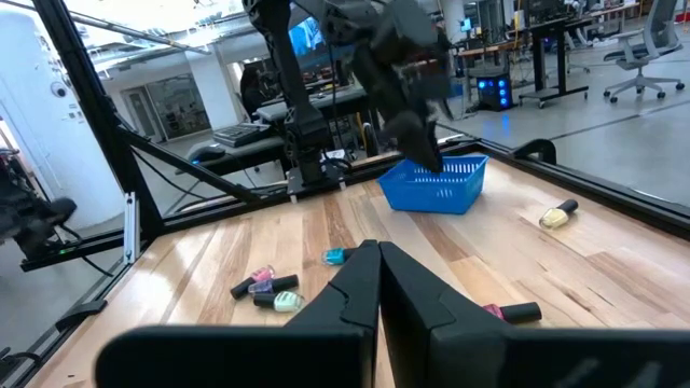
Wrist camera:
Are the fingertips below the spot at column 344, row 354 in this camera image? No.
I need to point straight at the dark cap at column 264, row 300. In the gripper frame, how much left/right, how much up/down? Aligning the claw with the dark cap at column 264, row 300 in gripper coordinates takes 10.8 centimeters to the left and 20.6 centimeters down.
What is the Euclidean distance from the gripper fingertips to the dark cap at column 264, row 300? About 33.9 centimeters straight-line.
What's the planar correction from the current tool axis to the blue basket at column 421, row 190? The in-plane displacement from the gripper axis to the blue basket at column 421, row 190 amounts to 10.1 centimeters to the right and 12.4 centimeters down.
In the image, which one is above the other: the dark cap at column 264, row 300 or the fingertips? In the image, the fingertips are above the dark cap at column 264, row 300.
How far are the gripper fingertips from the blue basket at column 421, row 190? The fingertips are 43.5 centimeters from the blue basket at column 421, row 190.
